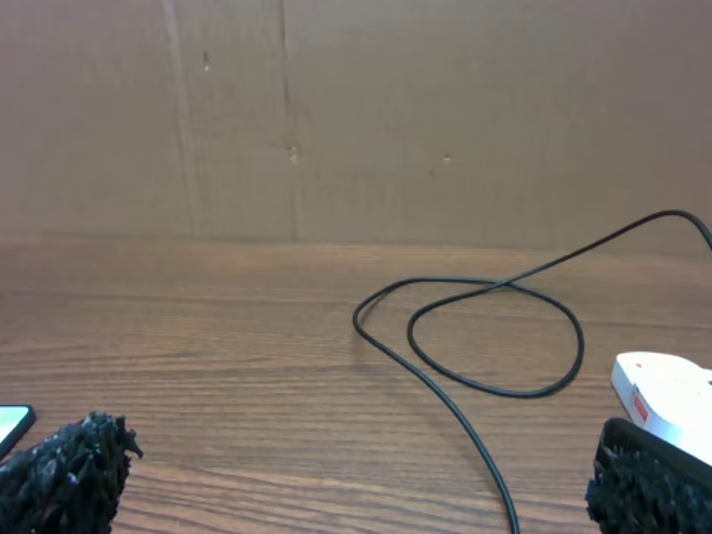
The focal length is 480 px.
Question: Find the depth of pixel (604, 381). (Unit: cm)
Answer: 37.9 cm

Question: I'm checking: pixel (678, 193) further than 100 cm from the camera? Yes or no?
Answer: No

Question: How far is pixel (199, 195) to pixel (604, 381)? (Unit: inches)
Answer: 20.7 in

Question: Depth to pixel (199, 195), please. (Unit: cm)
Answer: 64.9 cm

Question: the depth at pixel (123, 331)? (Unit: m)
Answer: 0.466 m

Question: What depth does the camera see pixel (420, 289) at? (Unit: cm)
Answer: 52.3 cm

